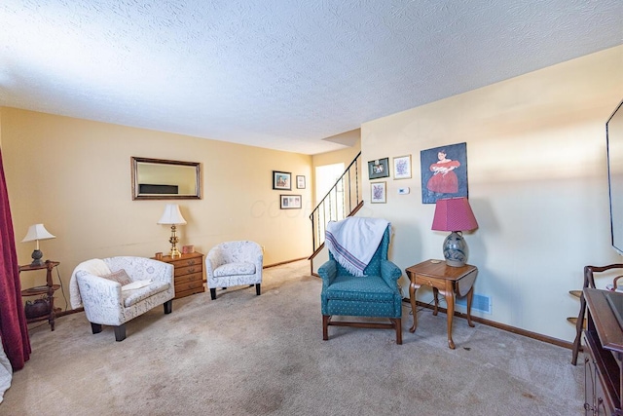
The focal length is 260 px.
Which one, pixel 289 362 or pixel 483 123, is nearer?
pixel 289 362

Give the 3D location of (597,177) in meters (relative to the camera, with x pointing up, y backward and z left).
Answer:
(0.24, -2.04, -2.26)

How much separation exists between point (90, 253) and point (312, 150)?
406cm

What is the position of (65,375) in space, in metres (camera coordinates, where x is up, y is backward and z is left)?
(-1.27, -1.94, 1.86)

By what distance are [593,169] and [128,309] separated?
167 inches

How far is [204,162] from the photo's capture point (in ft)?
14.3

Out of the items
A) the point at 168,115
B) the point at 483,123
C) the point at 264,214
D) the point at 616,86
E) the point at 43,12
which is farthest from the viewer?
the point at 264,214

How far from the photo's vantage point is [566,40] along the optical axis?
72.4 inches

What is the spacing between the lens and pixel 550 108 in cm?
222

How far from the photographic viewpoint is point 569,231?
2150 millimetres

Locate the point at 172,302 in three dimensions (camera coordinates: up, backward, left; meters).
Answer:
(-1.25, -3.42, 1.84)

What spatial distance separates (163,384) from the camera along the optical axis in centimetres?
183

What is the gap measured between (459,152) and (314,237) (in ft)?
10.2

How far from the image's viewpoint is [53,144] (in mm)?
3072

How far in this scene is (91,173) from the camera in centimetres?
333

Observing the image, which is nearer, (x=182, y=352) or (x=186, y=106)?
(x=182, y=352)

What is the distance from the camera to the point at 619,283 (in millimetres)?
1898

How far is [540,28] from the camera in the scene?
1.71 meters

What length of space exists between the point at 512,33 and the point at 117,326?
13.1ft

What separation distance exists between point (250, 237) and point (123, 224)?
2.03m

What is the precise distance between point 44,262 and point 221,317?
203 cm

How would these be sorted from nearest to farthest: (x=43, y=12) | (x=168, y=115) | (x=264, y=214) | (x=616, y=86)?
(x=43, y=12), (x=616, y=86), (x=168, y=115), (x=264, y=214)

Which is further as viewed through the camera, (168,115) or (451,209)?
(168,115)
